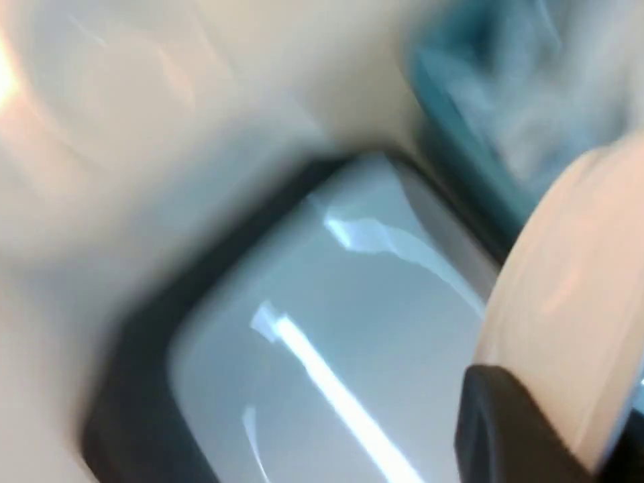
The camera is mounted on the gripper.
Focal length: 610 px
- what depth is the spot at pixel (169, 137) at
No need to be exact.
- Approximately 16in
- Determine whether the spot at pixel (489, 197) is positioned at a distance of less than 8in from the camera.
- No
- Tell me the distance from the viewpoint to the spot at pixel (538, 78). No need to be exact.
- Approximately 16in
